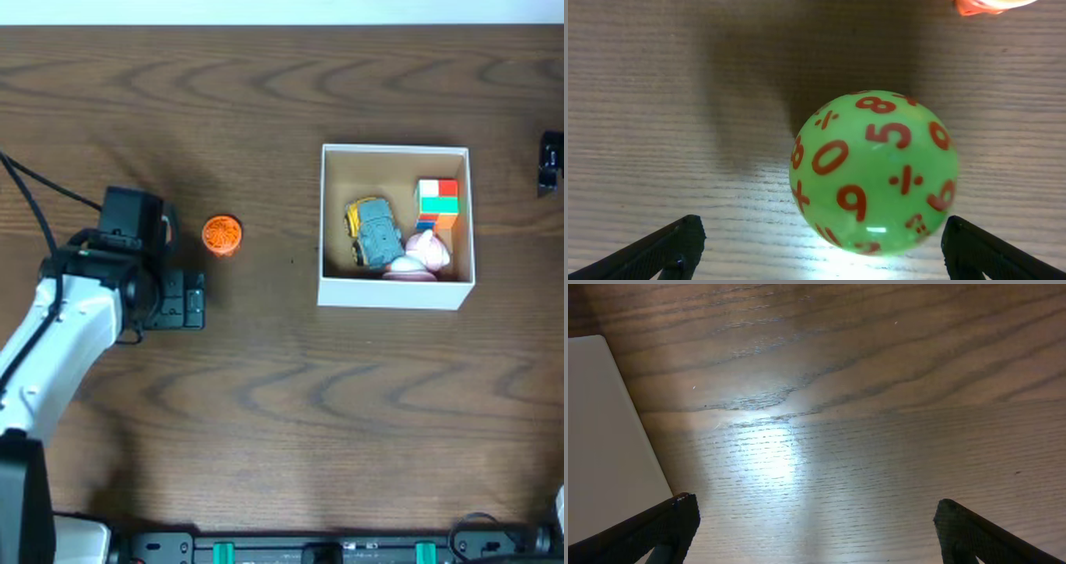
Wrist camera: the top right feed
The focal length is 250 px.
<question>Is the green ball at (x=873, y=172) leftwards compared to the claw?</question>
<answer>no</answer>
